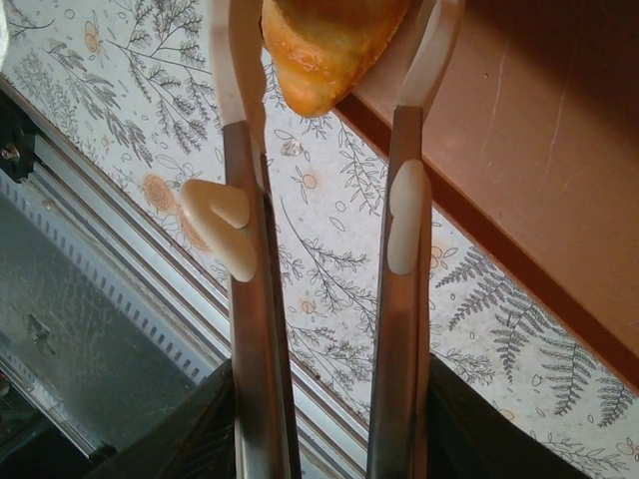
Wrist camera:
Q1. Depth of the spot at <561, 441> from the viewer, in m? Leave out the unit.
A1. 0.213

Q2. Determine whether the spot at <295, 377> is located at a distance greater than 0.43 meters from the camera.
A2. No

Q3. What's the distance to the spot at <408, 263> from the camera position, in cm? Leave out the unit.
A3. 8.0

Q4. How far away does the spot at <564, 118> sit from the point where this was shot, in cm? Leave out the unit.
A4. 14.6

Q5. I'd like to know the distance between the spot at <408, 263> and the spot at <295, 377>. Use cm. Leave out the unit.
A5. 24.0

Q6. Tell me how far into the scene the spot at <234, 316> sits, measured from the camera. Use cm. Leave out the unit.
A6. 8.2

